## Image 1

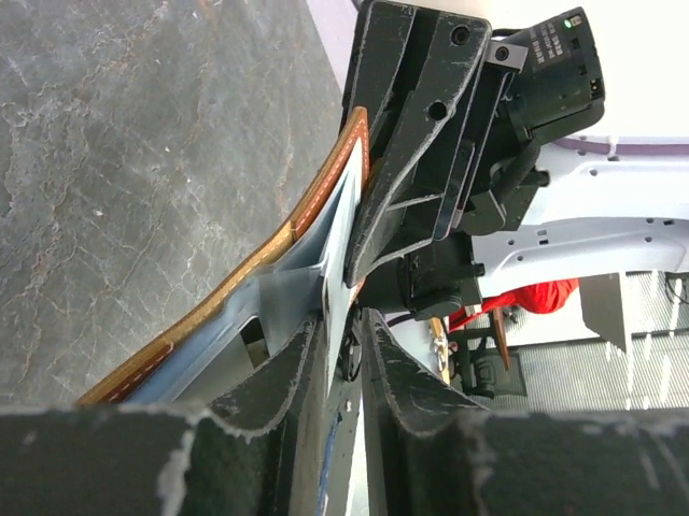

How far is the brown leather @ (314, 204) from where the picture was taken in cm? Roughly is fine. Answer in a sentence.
The brown leather @ (314, 204) sits about 15 centimetres away.

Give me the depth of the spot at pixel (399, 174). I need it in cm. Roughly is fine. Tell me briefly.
Roughly 18 centimetres.

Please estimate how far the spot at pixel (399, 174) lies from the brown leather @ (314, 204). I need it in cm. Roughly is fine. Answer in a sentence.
I'd say 5 centimetres.

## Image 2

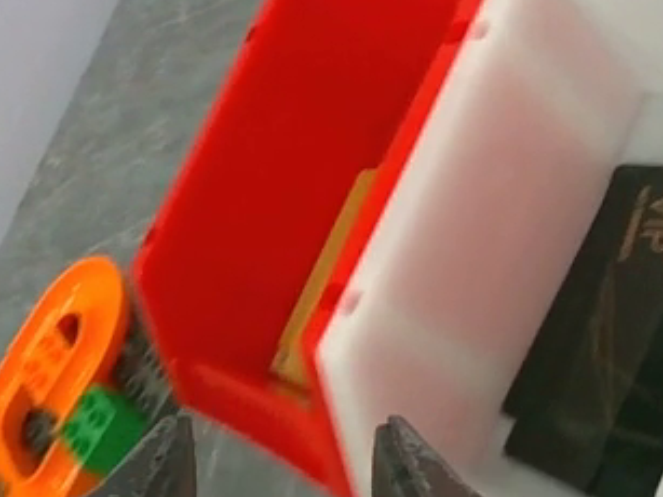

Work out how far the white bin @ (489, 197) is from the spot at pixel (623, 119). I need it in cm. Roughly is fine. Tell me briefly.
approx 7 centimetres

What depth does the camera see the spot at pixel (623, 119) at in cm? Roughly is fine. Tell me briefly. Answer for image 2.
Depth: 32 centimetres.

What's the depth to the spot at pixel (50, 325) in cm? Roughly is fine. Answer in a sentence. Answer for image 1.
The camera is 20 centimetres from the spot at pixel (50, 325).

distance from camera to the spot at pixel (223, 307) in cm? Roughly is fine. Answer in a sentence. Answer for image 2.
The camera is 37 centimetres from the spot at pixel (223, 307).

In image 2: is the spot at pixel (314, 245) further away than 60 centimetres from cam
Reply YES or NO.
NO

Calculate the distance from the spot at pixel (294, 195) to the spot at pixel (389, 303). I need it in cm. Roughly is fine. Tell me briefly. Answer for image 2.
roughly 12 centimetres

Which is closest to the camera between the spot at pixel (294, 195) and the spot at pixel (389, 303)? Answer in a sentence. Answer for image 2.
It's the spot at pixel (389, 303).

